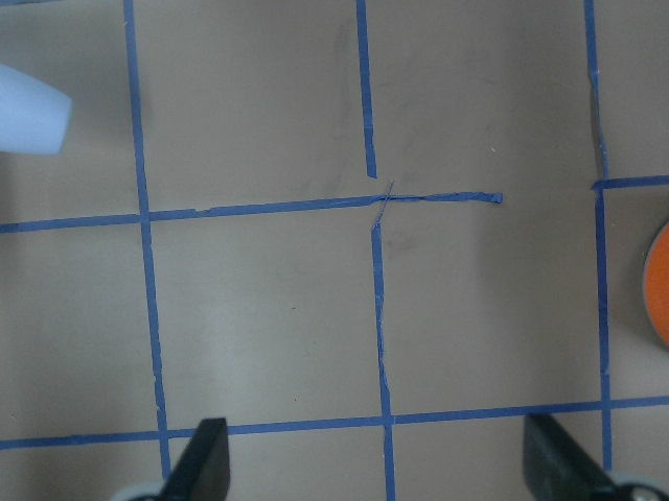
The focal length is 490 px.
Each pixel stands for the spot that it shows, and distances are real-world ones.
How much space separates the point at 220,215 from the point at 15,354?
0.885ft

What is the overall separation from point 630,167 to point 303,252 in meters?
0.355

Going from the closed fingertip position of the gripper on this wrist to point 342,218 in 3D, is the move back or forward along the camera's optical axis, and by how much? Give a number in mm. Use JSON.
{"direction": "forward", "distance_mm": 352}

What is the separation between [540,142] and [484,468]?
35.3cm

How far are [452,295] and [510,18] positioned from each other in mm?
295

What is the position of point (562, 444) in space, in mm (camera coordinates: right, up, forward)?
(58, -49, 124)

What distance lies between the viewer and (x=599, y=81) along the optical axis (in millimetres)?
504

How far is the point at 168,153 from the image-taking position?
1.676ft

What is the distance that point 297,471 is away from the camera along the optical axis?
1.724 ft

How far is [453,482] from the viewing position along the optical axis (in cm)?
52.4

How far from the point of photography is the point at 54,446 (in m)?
0.527

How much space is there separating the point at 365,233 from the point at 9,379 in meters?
0.416

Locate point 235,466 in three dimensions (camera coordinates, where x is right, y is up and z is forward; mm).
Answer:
(-109, -232, 526)

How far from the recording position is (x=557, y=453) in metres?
0.123

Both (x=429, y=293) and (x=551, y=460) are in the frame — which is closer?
(x=551, y=460)

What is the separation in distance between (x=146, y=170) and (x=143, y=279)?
115 millimetres

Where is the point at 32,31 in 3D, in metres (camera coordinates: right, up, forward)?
(-0.318, 0.232, 0.506)

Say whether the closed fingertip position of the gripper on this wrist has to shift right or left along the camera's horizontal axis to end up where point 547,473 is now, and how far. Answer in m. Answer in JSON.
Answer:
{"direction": "right", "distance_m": 0.044}

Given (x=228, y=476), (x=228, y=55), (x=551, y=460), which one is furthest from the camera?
(x=228, y=55)

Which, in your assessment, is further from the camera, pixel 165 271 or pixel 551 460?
pixel 165 271

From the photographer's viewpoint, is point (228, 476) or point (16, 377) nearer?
point (228, 476)

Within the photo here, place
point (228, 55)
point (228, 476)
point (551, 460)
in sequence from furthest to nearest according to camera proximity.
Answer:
point (228, 55)
point (228, 476)
point (551, 460)

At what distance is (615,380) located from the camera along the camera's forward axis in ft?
1.699

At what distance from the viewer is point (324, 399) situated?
0.522 metres

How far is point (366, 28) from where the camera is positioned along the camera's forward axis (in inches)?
19.80

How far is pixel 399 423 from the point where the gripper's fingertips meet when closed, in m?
0.387

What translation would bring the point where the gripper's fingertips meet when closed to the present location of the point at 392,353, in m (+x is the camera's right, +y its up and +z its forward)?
(0.048, -0.050, 0.358)
